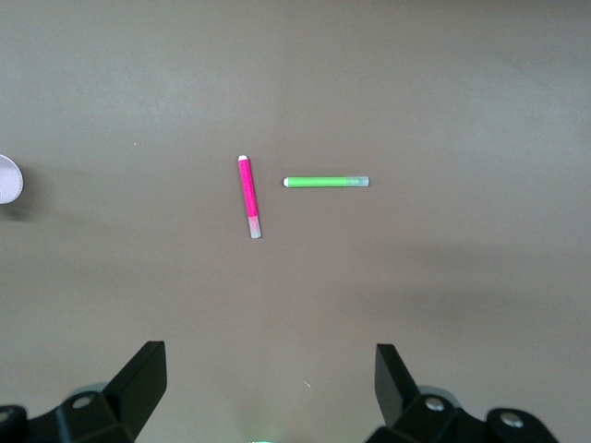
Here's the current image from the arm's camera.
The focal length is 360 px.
d(the magenta pen at (250, 196), the green pen at (324, 182)): 12 cm.
range to pixel (515, 163): 56 cm.
the magenta pen at (250, 196) distance from lens: 57 cm.
the green pen at (324, 182) z distance from camera: 56 cm.
the holder at (8, 178) range from camera: 56 cm.
